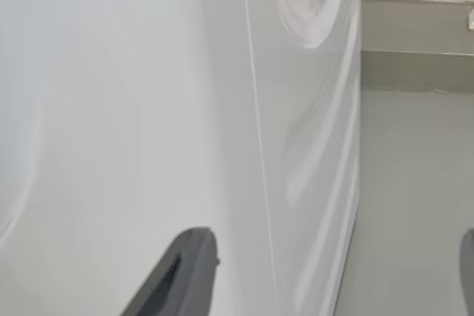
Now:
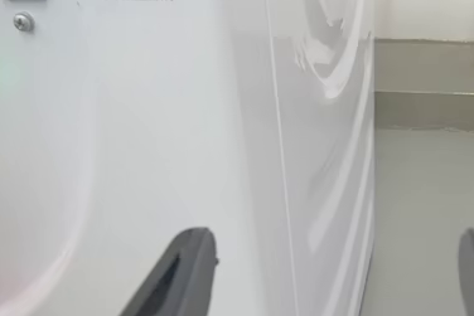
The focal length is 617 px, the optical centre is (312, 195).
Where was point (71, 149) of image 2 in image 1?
[21, 86]
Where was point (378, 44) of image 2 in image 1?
[366, 3]
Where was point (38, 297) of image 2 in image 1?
out of view
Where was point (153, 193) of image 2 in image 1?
[110, 134]
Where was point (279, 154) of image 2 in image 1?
[251, 95]
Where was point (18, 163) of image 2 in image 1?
out of view
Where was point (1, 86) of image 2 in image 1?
out of view
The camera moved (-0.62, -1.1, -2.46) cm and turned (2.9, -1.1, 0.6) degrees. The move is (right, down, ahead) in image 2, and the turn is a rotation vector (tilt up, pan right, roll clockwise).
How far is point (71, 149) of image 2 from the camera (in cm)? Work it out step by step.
Match in image 1: (21, 86)
Lens distortion: small
Without the rotation = (21, 86) rotated by (-2.9, 1.1, -0.6) degrees = (37, 122)
Parallax in x = 37 − 71 = -34 px
Pixels from centre = 37 − 312 = -275 px
Depth = (focal length × move right − pixels from centre × move ahead) ÷ parallax = (617 × (-0.62) − (-275) × (-2.46)) ÷ (-34) = (-382.54 − 676.5) ÷ (-34) = -1059.04 ÷ (-34) = 31.1 cm
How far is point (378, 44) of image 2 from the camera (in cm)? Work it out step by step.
Match in image 1: (366, 3)
Lens distortion: small
Without the rotation = (366, 3) rotated by (-2.9, 1.1, -0.6) degrees = (375, 36)
Parallax in y = 36 − 44 = -8 px, too small to triangulate
Estimated depth ≈ 129.4 cm
